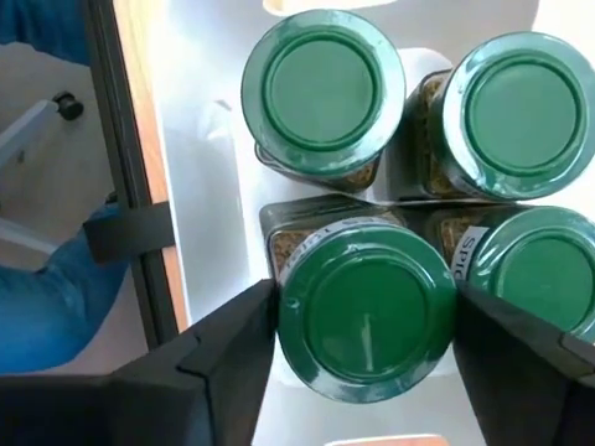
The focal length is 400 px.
### What is the depth value of the spot at pixel [217, 395]?
About 6.2 cm

### Give me the depth of the spot at pixel [179, 174].
About 15.3 cm

### How far back from the lens is the spot at pixel [552, 192]?
About 10.2 cm

### Out of the spot at pixel [254, 174] and the spot at pixel [286, 148], which one is the farther away?
The spot at pixel [254, 174]

### I want to know how far the spot at pixel [217, 395] is from the spot at pixel [552, 192].
About 9.6 cm

### Say the depth of the spot at pixel [536, 149].
About 10.1 cm

### Along the viewing direction, how far away is the spot at pixel [86, 275]?
About 66.4 cm

